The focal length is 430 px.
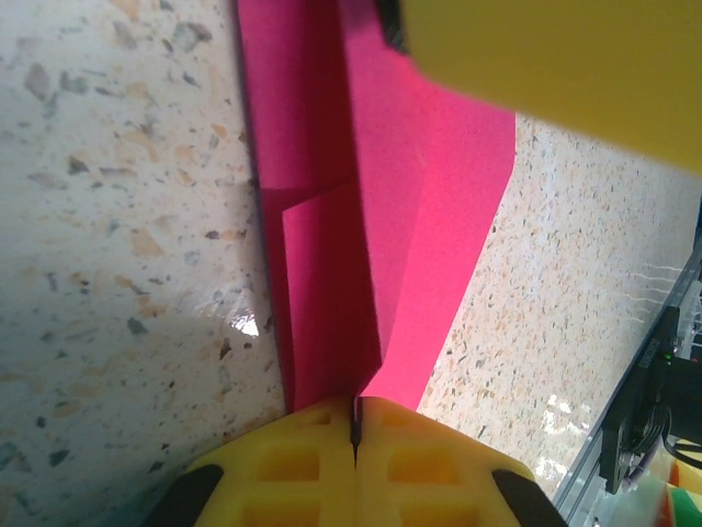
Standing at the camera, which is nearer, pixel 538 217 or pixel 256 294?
pixel 256 294

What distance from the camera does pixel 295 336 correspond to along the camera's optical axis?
80 millimetres

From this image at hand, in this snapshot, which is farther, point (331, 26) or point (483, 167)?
point (483, 167)

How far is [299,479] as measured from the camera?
0.070 meters

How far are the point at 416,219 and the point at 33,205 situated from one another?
0.072m

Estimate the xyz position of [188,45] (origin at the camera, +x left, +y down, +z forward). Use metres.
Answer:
(0.023, -0.031, 0.060)

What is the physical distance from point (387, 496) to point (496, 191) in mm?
100

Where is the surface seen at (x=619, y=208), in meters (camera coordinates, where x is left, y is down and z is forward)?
(-0.149, -0.030, 0.235)

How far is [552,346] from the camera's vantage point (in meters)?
0.190

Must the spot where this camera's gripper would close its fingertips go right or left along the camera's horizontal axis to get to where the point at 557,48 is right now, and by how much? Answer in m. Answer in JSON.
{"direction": "right", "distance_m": 0.018}

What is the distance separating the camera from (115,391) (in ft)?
0.198

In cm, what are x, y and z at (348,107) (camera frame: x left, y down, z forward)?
(0.0, -2.7, 7.4)

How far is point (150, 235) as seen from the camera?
61 mm

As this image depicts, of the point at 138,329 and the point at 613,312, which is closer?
the point at 138,329

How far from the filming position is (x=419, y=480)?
0.229 ft

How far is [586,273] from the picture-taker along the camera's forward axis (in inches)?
8.29

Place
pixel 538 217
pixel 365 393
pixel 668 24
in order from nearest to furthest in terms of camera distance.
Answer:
pixel 668 24 < pixel 365 393 < pixel 538 217

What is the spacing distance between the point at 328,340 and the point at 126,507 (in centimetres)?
4.2

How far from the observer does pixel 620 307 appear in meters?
0.272

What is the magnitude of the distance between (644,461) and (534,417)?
11.30 inches

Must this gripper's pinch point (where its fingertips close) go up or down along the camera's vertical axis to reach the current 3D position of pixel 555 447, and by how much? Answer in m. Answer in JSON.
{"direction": "down", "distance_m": 0.061}

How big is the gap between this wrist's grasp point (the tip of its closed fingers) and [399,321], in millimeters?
26

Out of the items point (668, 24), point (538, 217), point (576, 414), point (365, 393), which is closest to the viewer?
point (668, 24)

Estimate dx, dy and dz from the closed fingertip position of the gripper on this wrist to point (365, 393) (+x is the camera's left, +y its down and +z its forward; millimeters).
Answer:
(-2, -4, 6)

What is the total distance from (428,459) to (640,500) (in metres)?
0.550

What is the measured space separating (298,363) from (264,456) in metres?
0.018

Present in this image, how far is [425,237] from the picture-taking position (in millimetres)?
107
